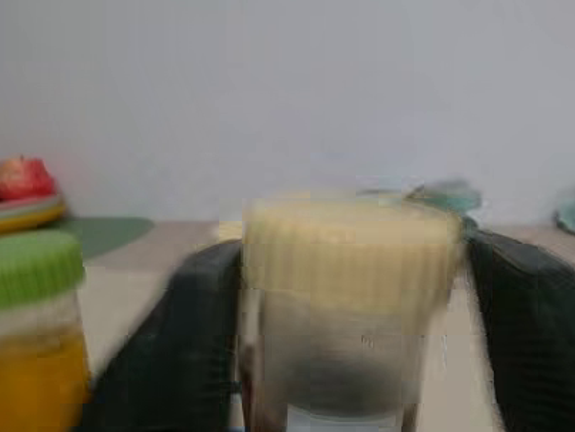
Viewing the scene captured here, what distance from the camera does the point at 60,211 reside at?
0.746m

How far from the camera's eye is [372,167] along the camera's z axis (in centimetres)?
61.9

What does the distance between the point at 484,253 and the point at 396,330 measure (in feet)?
0.065

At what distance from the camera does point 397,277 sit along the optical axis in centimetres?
8.4

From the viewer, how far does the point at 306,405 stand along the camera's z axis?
0.307 feet

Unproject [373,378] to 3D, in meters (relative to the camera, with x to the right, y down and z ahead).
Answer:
(0.014, 0.026, 0.090)

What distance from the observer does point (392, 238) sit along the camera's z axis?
84 mm

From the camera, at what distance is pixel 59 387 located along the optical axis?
0.154m

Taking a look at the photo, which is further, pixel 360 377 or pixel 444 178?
pixel 444 178

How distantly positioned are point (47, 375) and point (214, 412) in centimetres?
9.7

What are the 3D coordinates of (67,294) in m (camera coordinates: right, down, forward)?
(-0.057, 0.020, 0.149)

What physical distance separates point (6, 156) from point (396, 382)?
2.784ft

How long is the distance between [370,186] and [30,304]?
510mm

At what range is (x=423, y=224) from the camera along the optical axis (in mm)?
89

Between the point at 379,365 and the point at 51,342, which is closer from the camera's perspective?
the point at 379,365

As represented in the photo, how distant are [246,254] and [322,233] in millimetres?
17

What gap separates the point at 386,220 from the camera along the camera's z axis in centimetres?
9.2

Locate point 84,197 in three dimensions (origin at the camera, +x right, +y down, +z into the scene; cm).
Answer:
(-27.8, -2.5, 79.3)

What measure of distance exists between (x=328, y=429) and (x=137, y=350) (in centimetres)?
3.8

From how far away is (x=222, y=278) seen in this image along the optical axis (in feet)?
0.278

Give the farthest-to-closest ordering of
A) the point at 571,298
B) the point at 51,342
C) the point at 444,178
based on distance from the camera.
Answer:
1. the point at 444,178
2. the point at 51,342
3. the point at 571,298

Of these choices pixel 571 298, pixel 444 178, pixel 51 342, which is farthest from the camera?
pixel 444 178

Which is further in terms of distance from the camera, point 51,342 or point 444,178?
point 444,178
